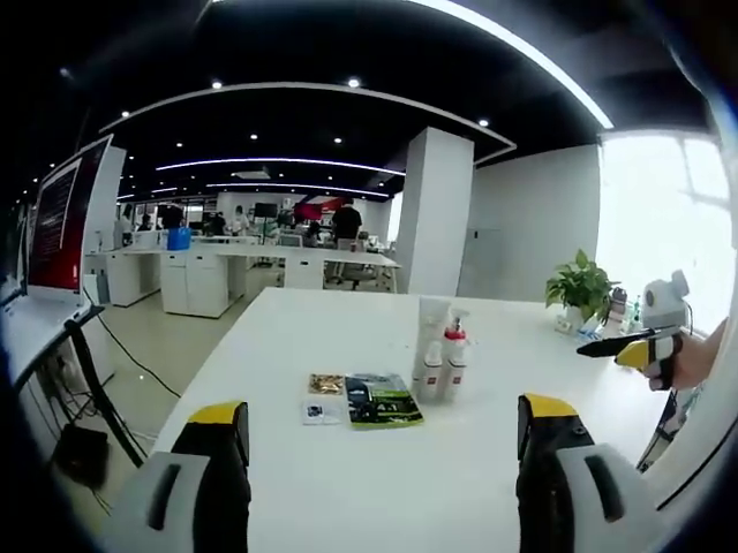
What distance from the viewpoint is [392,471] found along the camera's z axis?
25.1cm

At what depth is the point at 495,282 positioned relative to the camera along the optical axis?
3160 mm

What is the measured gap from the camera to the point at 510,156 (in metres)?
2.794

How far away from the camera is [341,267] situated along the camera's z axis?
3489 millimetres

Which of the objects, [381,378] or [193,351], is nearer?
[381,378]

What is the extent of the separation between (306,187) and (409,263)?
390.4 centimetres

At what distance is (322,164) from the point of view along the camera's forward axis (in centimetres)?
477.4

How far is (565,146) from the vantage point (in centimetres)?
189.3

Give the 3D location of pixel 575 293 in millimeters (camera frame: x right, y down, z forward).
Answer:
(859, 4, 816)

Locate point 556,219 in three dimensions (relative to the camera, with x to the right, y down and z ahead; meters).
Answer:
(2.042, -0.844, 2.193)

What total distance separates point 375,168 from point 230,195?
3.683m

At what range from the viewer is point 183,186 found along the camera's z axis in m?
4.221

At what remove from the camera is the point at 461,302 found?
47.74 inches

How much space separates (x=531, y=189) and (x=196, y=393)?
3529mm

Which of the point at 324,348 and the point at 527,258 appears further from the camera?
the point at 527,258

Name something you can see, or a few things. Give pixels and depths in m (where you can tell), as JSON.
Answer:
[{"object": "potted plant", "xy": [580, 286], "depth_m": 0.790}, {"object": "white table", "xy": [346, 484], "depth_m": 0.223}, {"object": "monitor", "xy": [63, 219]}, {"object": "red collar", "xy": [456, 333], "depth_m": 0.416}]

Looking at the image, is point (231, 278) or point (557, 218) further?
point (231, 278)

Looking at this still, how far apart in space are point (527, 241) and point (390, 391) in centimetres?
298.2
